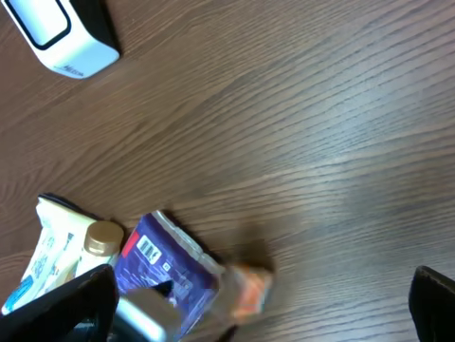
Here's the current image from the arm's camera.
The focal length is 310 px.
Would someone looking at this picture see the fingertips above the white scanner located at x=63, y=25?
no
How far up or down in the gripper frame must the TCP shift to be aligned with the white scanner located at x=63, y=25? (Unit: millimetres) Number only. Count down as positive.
-77
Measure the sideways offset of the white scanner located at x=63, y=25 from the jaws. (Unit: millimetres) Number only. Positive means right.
-242
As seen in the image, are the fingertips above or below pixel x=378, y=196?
below
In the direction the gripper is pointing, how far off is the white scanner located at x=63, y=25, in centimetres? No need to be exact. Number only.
33
